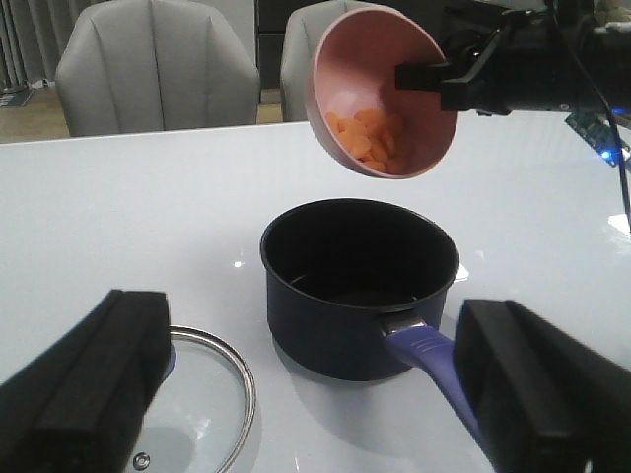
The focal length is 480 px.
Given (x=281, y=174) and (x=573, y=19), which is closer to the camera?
(x=573, y=19)

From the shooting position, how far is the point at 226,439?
1.158 ft

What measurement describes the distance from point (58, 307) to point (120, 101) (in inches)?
34.90

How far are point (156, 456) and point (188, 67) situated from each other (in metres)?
1.10

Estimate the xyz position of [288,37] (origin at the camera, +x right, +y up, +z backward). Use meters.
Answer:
(-0.074, 0.467, -1.282)

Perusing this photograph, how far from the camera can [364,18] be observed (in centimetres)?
37.4

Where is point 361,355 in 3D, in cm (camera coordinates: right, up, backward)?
(3.5, -10.8, -37.4)

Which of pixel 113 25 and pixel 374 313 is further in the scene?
pixel 113 25

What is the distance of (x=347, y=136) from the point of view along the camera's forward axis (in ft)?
1.30

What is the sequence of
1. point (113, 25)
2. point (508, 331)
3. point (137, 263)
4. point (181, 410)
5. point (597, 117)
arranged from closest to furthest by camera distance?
1. point (508, 331)
2. point (597, 117)
3. point (181, 410)
4. point (137, 263)
5. point (113, 25)

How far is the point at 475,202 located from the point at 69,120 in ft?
3.12

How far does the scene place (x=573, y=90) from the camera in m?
0.32

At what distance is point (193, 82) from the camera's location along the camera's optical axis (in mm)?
1274

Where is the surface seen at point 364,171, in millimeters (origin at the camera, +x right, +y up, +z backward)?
(36, 33, -368)

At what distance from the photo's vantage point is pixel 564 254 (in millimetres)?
572

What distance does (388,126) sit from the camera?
0.41m

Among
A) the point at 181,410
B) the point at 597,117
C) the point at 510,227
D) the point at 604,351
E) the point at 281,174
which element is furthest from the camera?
the point at 281,174

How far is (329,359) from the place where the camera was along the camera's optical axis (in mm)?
385

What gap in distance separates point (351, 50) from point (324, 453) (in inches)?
12.15

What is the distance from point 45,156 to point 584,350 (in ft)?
2.73

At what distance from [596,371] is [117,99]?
1310 mm

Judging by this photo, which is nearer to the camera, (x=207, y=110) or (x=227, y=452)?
(x=227, y=452)

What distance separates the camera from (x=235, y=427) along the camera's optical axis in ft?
1.19
